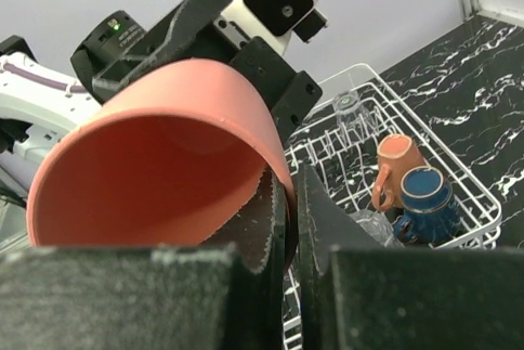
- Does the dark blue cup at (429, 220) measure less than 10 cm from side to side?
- yes
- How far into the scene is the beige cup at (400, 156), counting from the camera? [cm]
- About 53.5 cm.
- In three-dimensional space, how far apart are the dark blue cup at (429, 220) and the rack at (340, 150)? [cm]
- Close to 28.5 cm.
